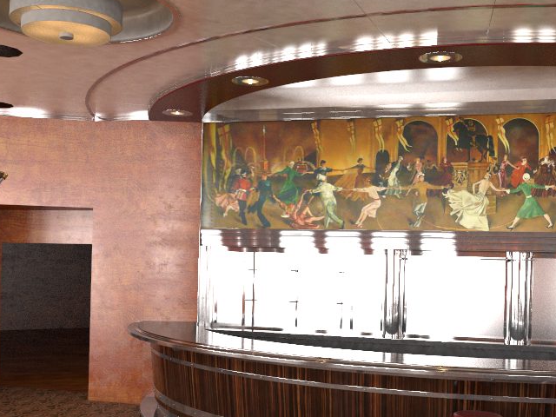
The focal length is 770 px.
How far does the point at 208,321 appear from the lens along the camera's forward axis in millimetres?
9806

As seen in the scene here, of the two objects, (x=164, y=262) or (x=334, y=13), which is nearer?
(x=334, y=13)

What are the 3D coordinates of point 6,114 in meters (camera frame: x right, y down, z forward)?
(-3.39, -1.17, 9.74)

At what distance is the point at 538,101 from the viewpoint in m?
8.62

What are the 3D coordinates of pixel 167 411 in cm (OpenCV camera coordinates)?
(-118, 216, 806)

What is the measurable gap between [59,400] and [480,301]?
5326 millimetres

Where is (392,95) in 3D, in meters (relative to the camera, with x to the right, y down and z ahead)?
(1.33, -1.31, 9.10)

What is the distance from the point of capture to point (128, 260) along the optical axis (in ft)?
31.7

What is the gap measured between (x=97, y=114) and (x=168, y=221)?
1.61 m

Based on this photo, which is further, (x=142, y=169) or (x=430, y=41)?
(x=142, y=169)

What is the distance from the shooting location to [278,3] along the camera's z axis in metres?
5.51

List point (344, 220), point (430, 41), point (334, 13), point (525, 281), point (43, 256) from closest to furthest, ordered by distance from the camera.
point (334, 13) < point (430, 41) < point (525, 281) < point (344, 220) < point (43, 256)

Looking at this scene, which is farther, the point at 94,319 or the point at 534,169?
the point at 94,319

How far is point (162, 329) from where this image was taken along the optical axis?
8296 mm

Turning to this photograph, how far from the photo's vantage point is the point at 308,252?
9.50 m

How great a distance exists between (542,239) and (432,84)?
210cm

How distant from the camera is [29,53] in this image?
6.99m

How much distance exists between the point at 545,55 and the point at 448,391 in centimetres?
283

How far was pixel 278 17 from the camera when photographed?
5821 millimetres

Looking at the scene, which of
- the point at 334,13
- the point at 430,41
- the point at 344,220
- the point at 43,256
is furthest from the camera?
the point at 43,256

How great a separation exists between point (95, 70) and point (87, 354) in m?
8.73

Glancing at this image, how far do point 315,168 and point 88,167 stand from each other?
2917mm

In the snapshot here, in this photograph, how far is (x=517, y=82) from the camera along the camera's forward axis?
8380mm
